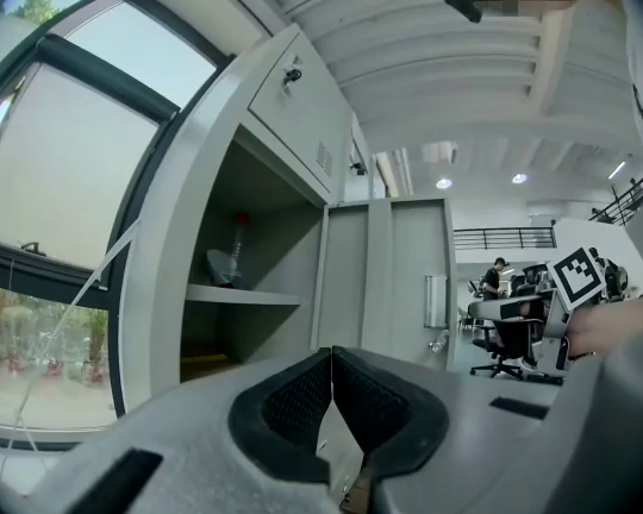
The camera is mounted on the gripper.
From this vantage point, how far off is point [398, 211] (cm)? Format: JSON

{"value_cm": 35.6}

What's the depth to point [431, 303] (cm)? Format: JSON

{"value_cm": 27.7}

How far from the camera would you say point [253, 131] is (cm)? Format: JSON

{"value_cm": 21.0}

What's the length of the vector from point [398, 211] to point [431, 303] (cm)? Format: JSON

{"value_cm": 19.7}

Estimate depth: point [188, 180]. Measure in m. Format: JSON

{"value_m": 0.146}

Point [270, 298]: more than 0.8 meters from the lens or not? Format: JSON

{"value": false}

